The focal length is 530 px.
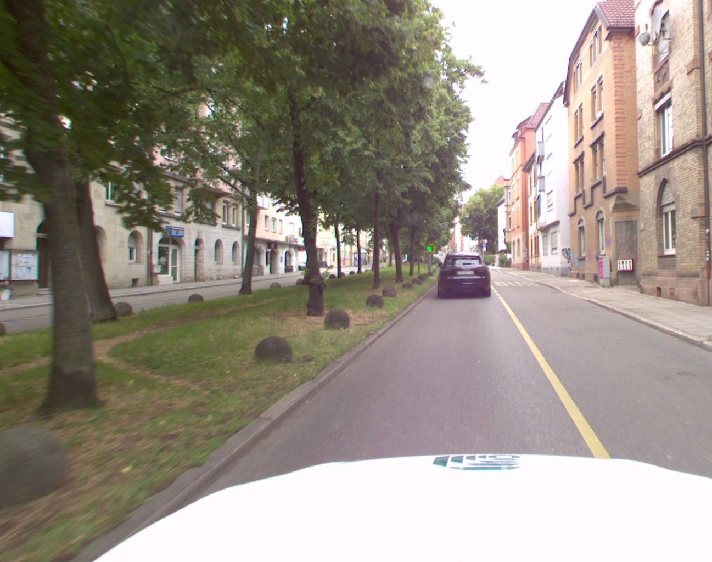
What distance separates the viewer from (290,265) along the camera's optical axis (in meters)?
61.9

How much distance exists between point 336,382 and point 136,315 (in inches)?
392

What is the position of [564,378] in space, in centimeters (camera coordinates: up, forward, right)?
(-120, 620, 257)

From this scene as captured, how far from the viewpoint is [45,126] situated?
514cm

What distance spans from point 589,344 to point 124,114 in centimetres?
762

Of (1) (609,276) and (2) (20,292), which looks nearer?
(1) (609,276)

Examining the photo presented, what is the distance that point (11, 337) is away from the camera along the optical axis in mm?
11424

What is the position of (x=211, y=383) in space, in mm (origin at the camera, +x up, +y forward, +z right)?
(-1151, 6712, -1562)

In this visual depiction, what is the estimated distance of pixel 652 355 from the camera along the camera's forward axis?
7458mm

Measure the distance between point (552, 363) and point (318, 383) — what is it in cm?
318

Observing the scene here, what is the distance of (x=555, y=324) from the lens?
1116 cm

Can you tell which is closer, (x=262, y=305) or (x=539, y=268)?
(x=262, y=305)

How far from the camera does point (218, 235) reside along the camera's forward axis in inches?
1688

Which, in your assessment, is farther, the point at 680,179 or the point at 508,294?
the point at 508,294

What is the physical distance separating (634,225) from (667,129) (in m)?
6.41

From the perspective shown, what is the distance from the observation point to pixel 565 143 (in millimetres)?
34099

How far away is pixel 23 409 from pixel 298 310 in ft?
28.2

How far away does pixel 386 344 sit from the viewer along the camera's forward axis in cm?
949

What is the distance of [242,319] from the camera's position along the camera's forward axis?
1205 centimetres

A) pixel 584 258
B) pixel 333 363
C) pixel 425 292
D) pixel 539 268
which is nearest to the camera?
pixel 333 363

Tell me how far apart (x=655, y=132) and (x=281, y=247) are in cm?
4444

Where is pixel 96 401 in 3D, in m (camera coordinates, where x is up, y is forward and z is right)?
(-1.09, 5.64, -2.29)

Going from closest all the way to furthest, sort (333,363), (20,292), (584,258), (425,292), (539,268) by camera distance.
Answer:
(333,363), (425,292), (20,292), (584,258), (539,268)
